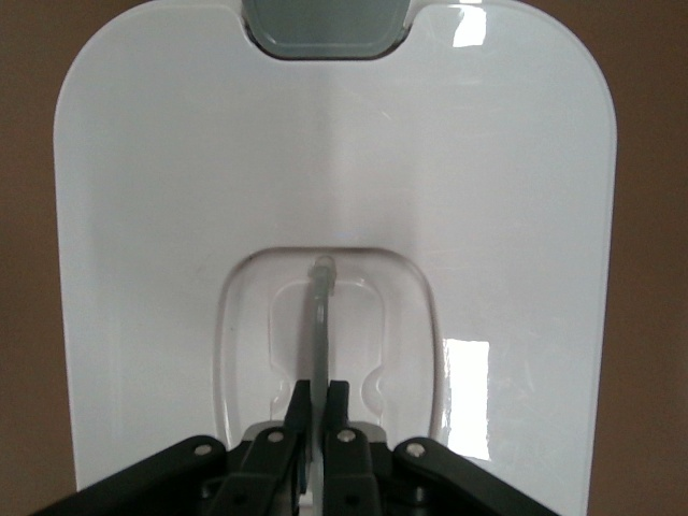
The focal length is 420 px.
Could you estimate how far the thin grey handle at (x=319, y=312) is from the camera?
8.1 inches
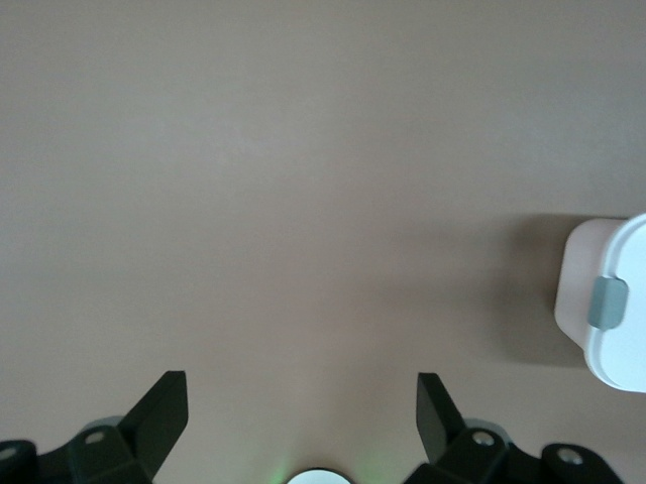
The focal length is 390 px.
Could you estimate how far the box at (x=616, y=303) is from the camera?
18.9 inches
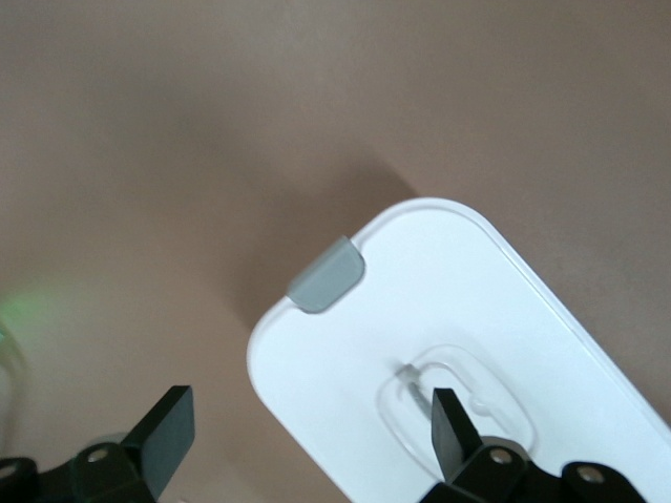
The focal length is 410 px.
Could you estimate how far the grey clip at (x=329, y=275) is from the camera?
12.2 inches
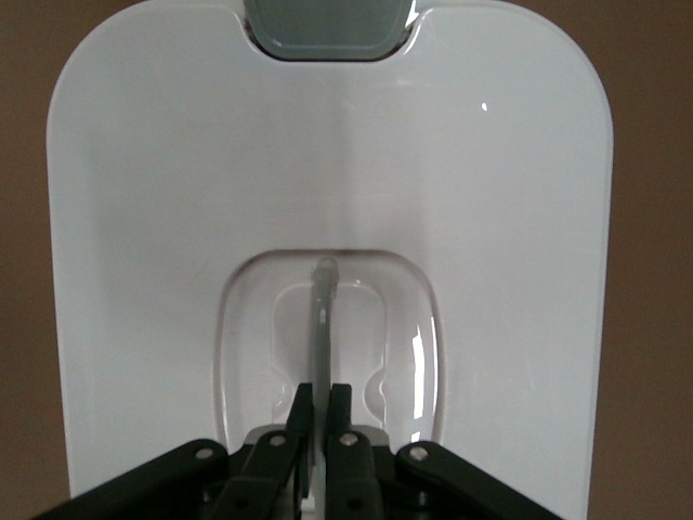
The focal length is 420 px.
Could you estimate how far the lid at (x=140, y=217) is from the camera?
6.9 inches
